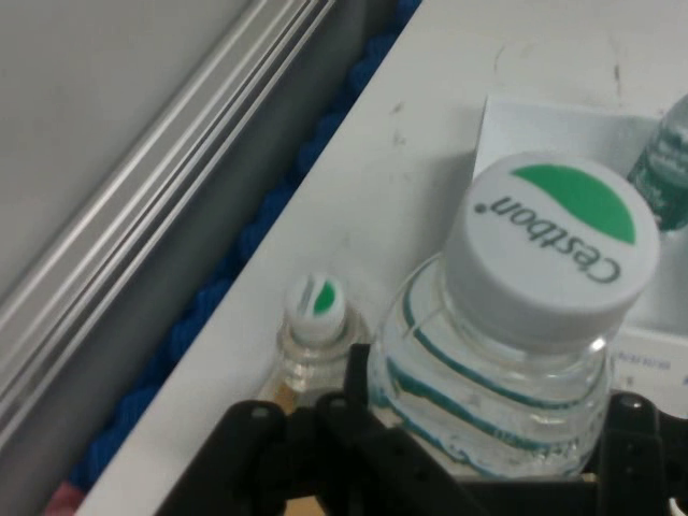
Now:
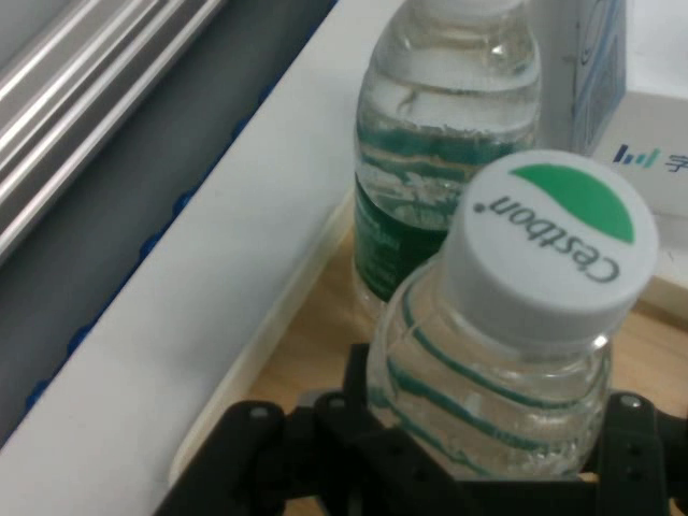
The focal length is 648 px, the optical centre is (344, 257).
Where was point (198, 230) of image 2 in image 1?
[208, 353]
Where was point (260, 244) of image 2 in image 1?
[247, 363]
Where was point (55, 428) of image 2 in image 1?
[122, 484]
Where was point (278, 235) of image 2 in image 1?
[259, 357]
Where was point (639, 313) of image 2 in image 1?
hidden
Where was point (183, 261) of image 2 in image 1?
[198, 375]
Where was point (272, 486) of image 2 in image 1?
on the gripper
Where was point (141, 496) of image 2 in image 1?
out of view
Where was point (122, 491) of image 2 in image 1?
out of view
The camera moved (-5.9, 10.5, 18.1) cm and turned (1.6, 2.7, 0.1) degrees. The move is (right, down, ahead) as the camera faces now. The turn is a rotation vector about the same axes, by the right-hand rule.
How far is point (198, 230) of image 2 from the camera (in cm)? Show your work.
Match in image 1: (208, 353)
Lens distortion: small
With the camera's turn undone = (208, 353) rotated by (-1.6, -2.7, -0.1) degrees = (175, 373)
Parallax in y = 373 - 230 = 143 px
Pixels from centre = 373 - 257 = 116 px
Depth = (focal length · move down - pixels from centre · move ahead) / parallax = (648 · 10.5 - 116 · 18.1) / 143 = (6804 - 2099.6) / 143 = 4704.4 / 143 = 32.9 cm
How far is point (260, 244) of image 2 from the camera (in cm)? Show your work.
Match in image 1: (247, 363)
Lens distortion: small
With the camera's turn undone = (247, 363) rotated by (-1.6, -2.7, -0.1) degrees = (215, 383)
Parallax in y = 383 - 244 = 139 px
Pixels from centre = 383 - 257 = 126 px
Depth = (focal length · move down - pixels from centre · move ahead) / parallax = (648 · 10.5 - 126 · 18.1) / 139 = (6804 - 2280.6) / 139 = 4523.4 / 139 = 32.5 cm
